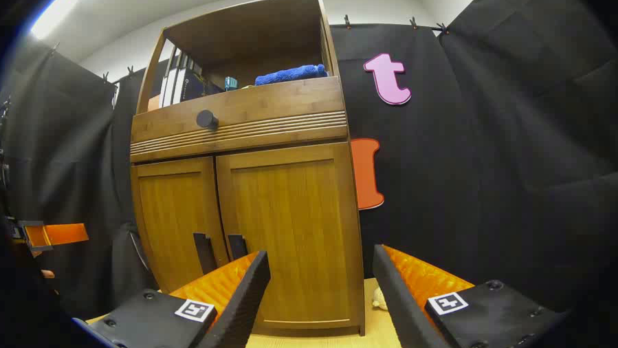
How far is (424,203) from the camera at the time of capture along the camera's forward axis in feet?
2.806

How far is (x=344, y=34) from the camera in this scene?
93.0 cm

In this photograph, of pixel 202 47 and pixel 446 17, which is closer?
pixel 202 47

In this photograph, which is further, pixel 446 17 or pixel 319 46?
pixel 446 17

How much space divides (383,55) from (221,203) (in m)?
1.015

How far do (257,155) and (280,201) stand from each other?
109mm

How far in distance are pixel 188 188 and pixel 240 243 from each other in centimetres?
18.1

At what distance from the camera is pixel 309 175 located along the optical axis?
1.347 feet

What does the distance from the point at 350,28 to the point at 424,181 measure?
97.6cm

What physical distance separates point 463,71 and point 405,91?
396 millimetres

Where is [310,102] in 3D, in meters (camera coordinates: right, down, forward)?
(0.002, -0.165, 0.425)

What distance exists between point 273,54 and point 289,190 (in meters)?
0.775

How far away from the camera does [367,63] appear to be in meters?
0.889

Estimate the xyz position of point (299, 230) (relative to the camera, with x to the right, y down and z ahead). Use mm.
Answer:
(-19, 123, 409)

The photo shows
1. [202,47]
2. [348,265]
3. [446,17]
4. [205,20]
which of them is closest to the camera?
[348,265]

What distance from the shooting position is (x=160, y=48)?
548mm

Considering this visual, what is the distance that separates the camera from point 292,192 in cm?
41.3

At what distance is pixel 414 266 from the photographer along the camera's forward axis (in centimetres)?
10.5

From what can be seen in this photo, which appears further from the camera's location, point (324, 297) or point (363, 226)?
point (363, 226)

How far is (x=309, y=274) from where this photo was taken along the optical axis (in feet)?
1.335

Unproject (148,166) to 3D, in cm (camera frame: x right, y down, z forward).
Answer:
(-39.7, -1.3, 44.0)

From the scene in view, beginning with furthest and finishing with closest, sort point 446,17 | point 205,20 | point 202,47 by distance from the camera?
point 446,17 → point 202,47 → point 205,20

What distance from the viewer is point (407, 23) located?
94.9cm
